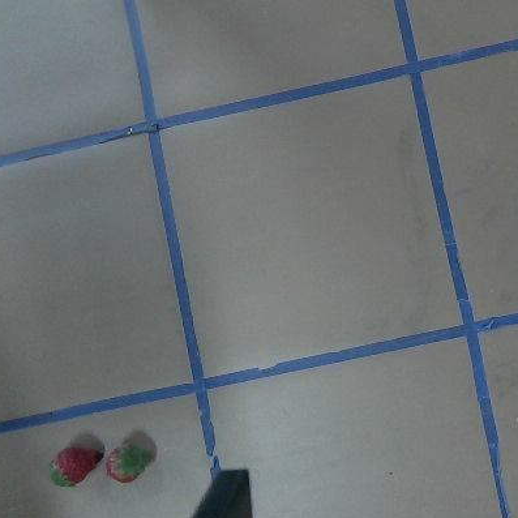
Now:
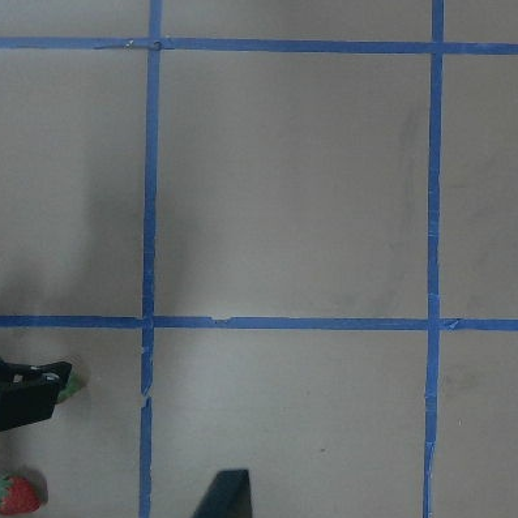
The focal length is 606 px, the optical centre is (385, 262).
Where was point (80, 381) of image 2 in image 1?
[148, 455]
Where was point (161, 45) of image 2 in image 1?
[158, 126]
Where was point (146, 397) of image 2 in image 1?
[213, 457]
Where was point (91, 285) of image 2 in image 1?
[141, 362]
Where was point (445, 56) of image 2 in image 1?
[423, 74]
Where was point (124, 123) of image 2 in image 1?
[140, 204]
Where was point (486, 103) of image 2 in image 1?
[471, 108]
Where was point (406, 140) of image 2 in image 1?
[404, 160]
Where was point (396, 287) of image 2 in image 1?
[426, 301]
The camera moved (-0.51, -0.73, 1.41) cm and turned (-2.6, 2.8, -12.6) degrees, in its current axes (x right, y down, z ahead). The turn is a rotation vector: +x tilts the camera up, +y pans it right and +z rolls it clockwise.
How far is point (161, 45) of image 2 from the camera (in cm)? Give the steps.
In image 1: (158, 126)
Lens distortion: small
Without the rotation = (158, 126) rotated by (2.6, -2.8, 12.6) degrees = (160, 43)
Parallax in y = 43 − 45 = -2 px, too small to triangulate
Depth ≈ 51.6 cm
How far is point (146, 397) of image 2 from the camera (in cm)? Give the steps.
In image 1: (213, 457)
Lens distortion: small
Without the rotation = (213, 457) rotated by (2.6, -2.8, 12.6) degrees = (147, 385)
Parallax in y = 385 − 397 = -12 px
Pixels from centre = 385 − 262 = 123 px
Depth = (focal length × move down − pixels from centre × move ahead) / parallax = (606 × (-0.73) − 123 × 1.41) / (-12) = (-442.38 − 173.43) / (-12) = -615.81 / (-12) = 51.3 cm
